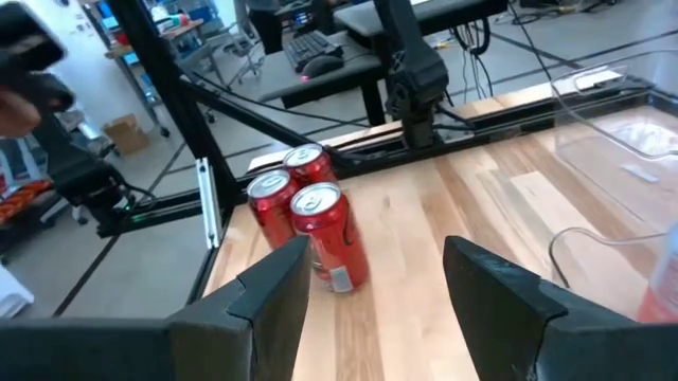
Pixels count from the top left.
The distance separating the round aluminium lid at <316, 197> from the fingertips is 25.9 cm.
The left/right displacement of the cylindrical red can at <323, 220> relative to the tool tip is 3.1 cm left.
The forward offset of the cylindrical red can at <323, 220> from the gripper's fingertips along the tool axis is 21.8 cm.
